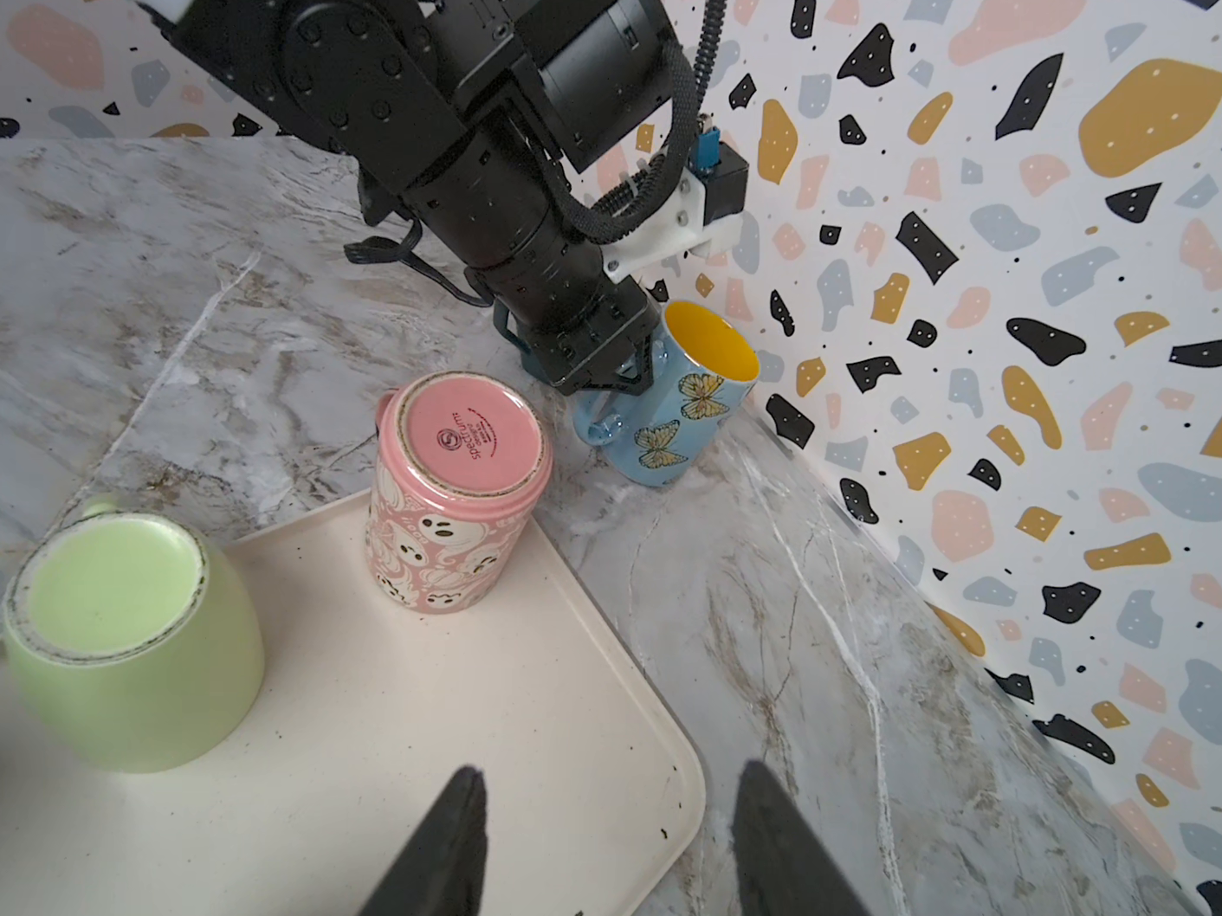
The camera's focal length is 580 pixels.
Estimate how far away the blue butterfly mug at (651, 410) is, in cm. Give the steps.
Physical span ~ 13.4 cm
Edges: (608, 460), (727, 323)
Apparent span = sqrt((727 - 608)**2 + (460 - 323)**2) = 181 px
Depth = focal length * physical span / apparent span = 580 * 13.4 / 181 = 42.9 cm
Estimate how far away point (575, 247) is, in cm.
28.9
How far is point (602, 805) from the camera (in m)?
0.327
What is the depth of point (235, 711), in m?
0.276
